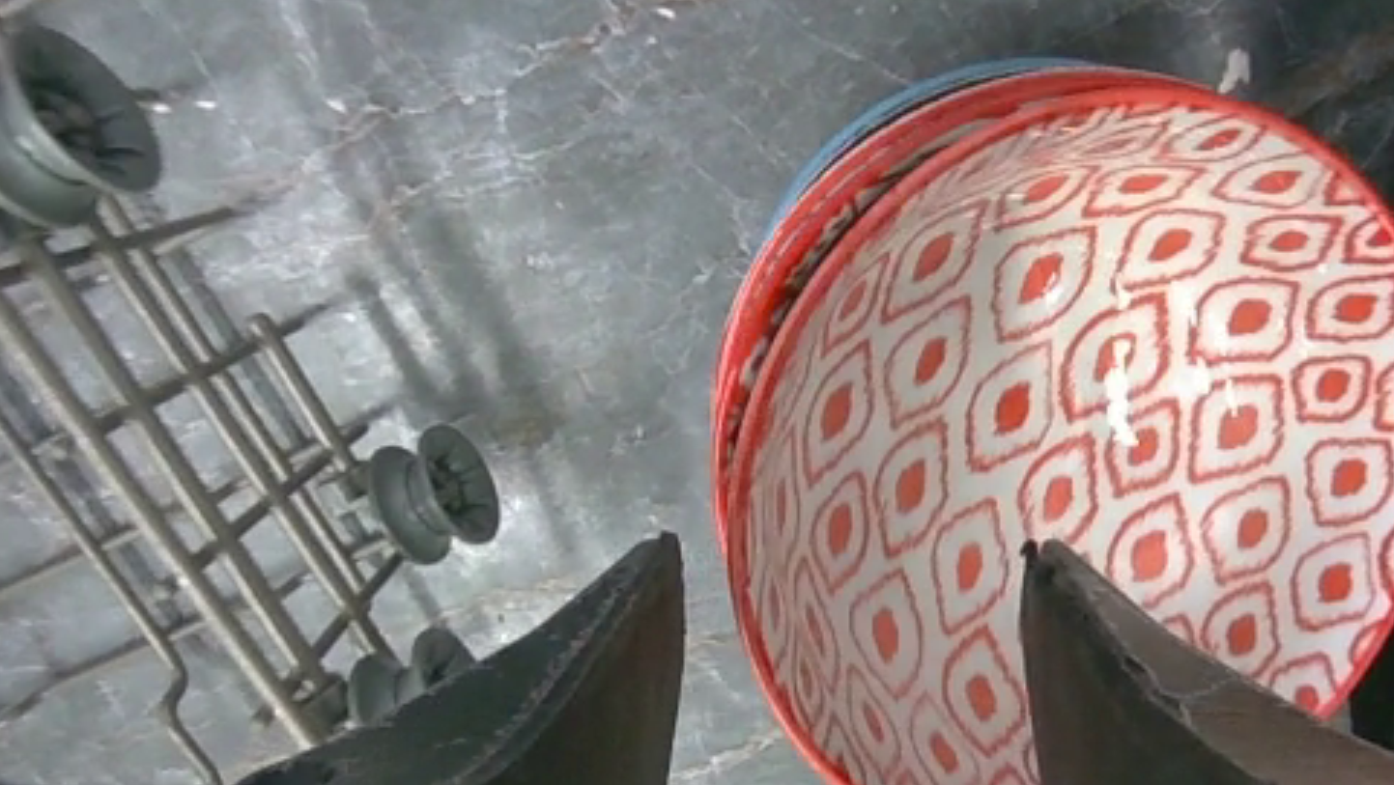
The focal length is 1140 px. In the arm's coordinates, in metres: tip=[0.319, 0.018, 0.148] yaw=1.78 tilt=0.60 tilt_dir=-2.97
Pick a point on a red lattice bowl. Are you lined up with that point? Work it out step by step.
Red lattice bowl: pixel (1128, 331)
Spot straight below the gripper: (846, 471)
Offset right in the image ≈ 0.051 m
Offset up in the image ≈ 0.022 m
Image right, in the arm's axes = (cos(yaw), sin(yaw)) = (cos(1.78), sin(1.78)) = (-0.208, 0.978)
Image up, in the arm's axes = (-sin(yaw), cos(yaw)) = (-0.978, -0.208)
Move = offset right × image right + offset up × image up = 0.051 × (-0.208, 0.978) + 0.022 × (-0.978, -0.208) = (-0.032, 0.045) m
Goal = tip + move = (0.319, 0.018) + (-0.032, 0.045) = (0.287, 0.063) m
Length of the move = √((-0.032)² + 0.045²) = 0.055 m
Lined up (within 0.02 m)? 0.055 ≥ 0.02, so no
